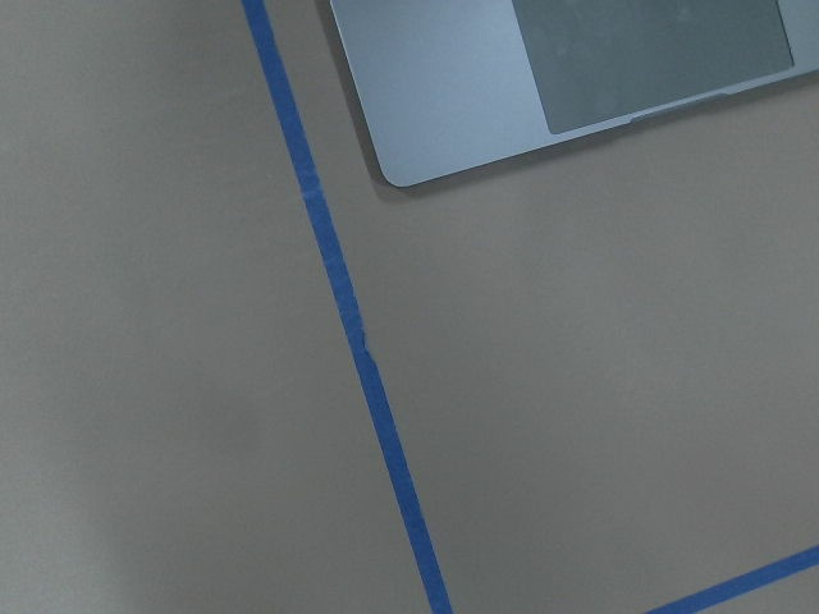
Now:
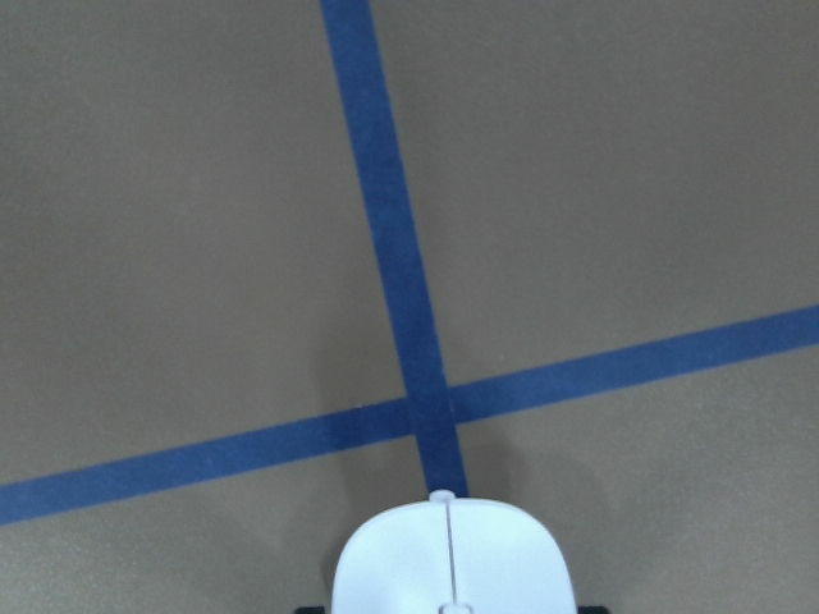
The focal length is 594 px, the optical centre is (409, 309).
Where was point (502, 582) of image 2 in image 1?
out of view
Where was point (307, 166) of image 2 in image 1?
[394, 572]
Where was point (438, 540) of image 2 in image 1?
out of view
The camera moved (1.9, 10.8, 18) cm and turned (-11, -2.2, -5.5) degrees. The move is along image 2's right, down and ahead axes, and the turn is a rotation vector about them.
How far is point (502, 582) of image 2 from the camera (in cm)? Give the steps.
Match in image 1: out of view, so can't triangulate
Depth ~ 13.3 cm
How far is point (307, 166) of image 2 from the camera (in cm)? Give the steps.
Match in image 1: (394, 572)
Lens distortion: small
With the camera's turn undone = (394, 572) rotated by (11, 2.2, 5.5) degrees = (399, 443)
Parallax in y = 443 - 166 = 277 px
Pixels from centre = 443 - 309 = 134 px
Depth = (focal length * move down - pixels from centre * move ahead) / parallax = (594 * 10.8 - 134 * 18) / 277 = (6415.2 - 2412) / 277 = 4003.2 / 277 = 14.5 cm
